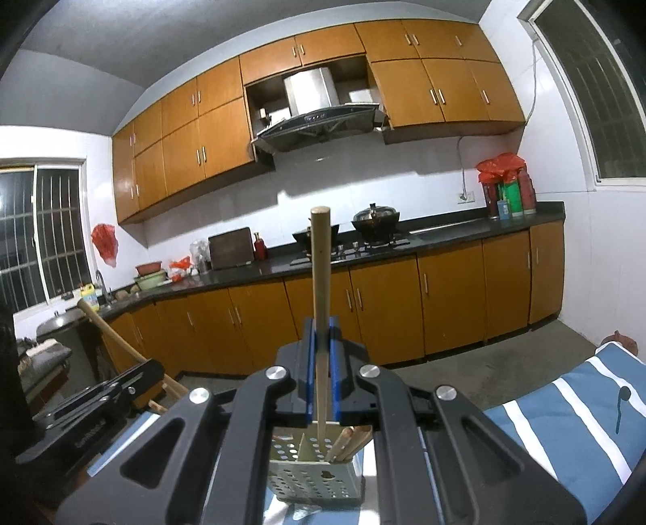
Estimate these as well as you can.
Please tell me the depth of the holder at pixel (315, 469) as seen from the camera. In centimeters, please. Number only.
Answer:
19.7
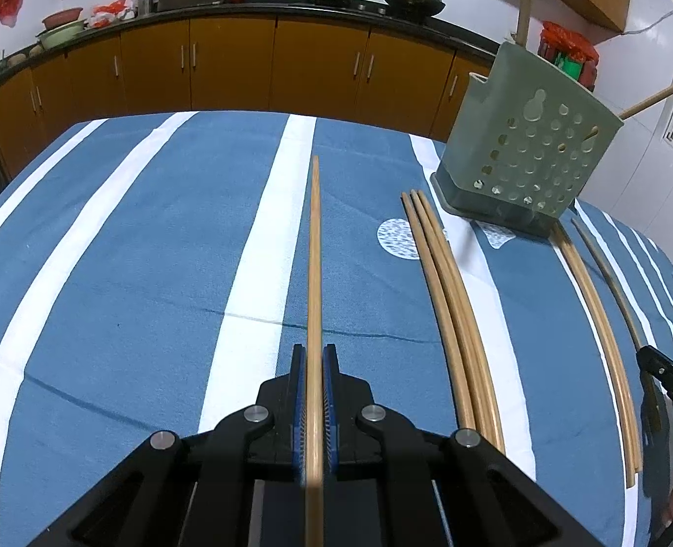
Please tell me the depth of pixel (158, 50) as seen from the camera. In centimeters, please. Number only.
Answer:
91.7
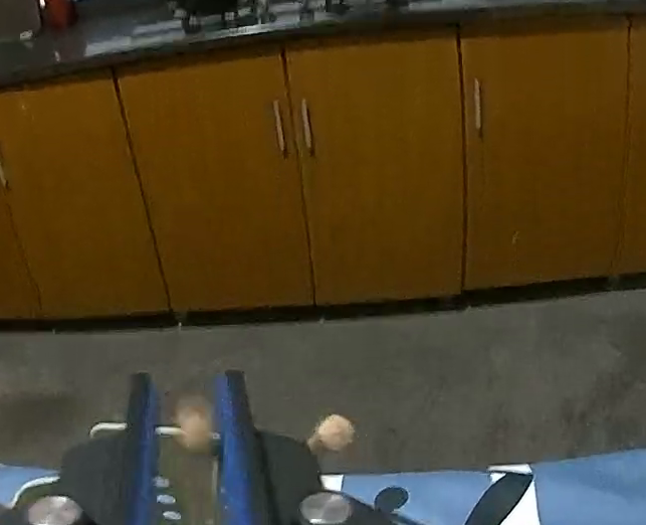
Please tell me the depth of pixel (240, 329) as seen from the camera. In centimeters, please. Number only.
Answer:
165.4
